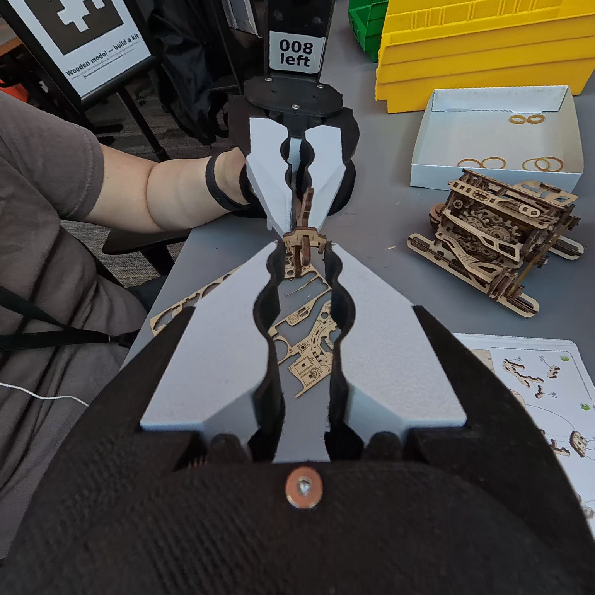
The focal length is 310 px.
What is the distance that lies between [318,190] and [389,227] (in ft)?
0.68

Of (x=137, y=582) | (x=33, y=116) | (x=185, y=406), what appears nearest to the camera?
(x=137, y=582)

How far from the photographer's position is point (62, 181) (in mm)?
357

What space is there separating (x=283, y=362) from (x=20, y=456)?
264 mm

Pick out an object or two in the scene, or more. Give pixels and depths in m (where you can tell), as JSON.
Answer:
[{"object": "white tray", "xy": [441, 177]}, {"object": "part-built wooden model", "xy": [501, 233], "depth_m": 0.247}, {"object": "laser-cut parts sheet", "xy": [308, 353], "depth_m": 0.294}]

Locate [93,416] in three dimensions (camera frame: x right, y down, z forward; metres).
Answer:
(-0.042, 0.024, 0.069)

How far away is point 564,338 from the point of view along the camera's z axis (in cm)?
25.1

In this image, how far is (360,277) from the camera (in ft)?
0.35

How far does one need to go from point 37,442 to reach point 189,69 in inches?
45.59

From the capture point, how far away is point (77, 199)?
37.8cm

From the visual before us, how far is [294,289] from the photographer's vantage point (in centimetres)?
33.7

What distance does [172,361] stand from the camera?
80 millimetres

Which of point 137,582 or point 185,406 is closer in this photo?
point 137,582

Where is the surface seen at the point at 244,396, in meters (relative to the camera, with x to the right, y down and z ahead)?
(-0.011, 0.021, 0.071)

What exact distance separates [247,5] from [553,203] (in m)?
0.65

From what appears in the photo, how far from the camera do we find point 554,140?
365 millimetres

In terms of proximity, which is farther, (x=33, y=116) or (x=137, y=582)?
(x=33, y=116)

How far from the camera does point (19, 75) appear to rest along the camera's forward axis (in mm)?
2071
